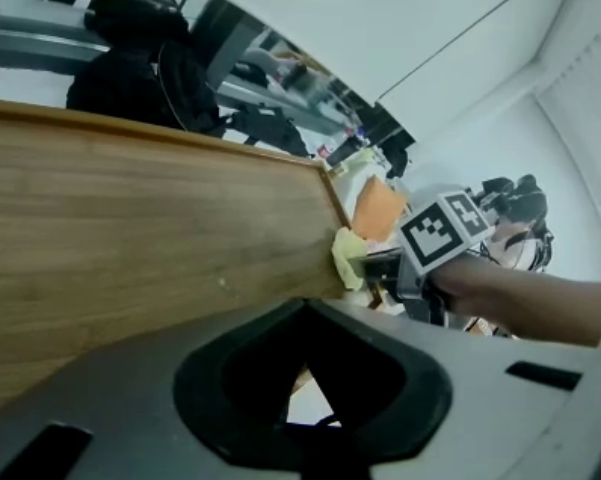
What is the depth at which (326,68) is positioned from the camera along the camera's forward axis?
65.4 cm

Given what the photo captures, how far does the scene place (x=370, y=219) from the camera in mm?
1234

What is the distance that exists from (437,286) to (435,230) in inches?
2.49

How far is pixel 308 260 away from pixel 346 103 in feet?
6.822

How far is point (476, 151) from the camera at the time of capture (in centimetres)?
220.9

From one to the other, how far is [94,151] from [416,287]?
34.9cm

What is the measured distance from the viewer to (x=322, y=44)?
539 mm

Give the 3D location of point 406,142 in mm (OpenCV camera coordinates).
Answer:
(1188, -1036, 2222)

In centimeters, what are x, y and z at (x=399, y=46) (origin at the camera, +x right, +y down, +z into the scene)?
(40.7, -75.3, 66.0)

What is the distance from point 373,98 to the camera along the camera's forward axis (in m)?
0.981

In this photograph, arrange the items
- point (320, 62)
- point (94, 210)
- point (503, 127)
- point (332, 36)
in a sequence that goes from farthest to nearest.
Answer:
point (503, 127)
point (320, 62)
point (332, 36)
point (94, 210)

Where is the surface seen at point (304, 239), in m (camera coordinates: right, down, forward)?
(0.005, -0.001, 0.329)

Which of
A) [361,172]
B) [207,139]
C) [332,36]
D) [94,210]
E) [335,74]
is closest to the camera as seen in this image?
[94,210]

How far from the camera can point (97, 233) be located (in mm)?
148

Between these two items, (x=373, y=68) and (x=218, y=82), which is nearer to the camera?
(x=218, y=82)

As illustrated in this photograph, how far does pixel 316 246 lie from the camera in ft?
1.124

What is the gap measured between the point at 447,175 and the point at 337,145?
224.6cm

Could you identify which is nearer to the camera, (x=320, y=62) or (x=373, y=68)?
(x=320, y=62)

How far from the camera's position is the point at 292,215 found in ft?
1.078

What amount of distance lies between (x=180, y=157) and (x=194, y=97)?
17.41 inches

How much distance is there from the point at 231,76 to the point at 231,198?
842 millimetres

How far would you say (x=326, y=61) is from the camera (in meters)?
0.616
